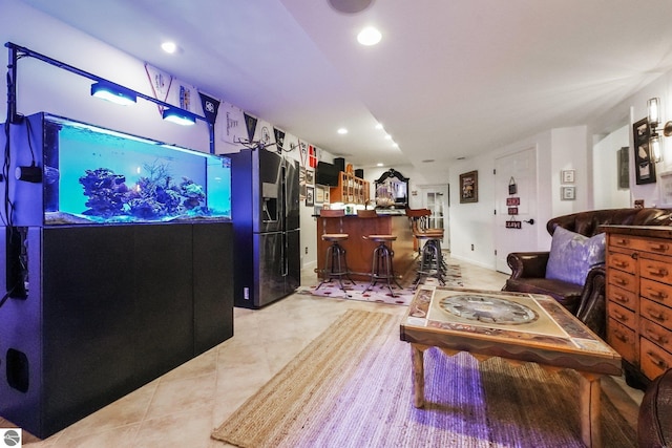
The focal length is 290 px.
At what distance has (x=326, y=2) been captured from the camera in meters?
1.55

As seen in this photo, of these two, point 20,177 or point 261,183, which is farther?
point 261,183

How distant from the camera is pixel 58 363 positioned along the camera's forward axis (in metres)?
1.40

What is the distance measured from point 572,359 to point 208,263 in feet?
7.39

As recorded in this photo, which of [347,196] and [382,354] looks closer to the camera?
[382,354]

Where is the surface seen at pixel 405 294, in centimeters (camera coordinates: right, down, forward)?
(90, 91, 371)

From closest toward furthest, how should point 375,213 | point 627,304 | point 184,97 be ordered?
point 627,304 < point 184,97 < point 375,213

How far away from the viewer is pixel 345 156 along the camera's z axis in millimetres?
7176

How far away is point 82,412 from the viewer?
1491 millimetres

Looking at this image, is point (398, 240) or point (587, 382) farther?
point (398, 240)

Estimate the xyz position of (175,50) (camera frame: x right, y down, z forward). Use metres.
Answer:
(-1.42, -1.54, 2.55)

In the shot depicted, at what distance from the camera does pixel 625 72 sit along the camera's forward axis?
8.05 ft

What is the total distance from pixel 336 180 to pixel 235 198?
11.9ft

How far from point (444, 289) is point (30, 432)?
2.41m

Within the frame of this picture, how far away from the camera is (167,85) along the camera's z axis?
298cm

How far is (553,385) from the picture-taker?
167cm

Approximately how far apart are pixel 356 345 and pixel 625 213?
8.13 feet

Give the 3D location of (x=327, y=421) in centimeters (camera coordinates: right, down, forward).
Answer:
(-4, 97, 142)

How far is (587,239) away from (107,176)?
343 cm

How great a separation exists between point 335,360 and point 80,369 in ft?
4.73

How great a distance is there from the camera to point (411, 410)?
148 cm

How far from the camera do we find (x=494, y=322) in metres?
1.43

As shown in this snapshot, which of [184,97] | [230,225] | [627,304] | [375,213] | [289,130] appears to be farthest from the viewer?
[289,130]
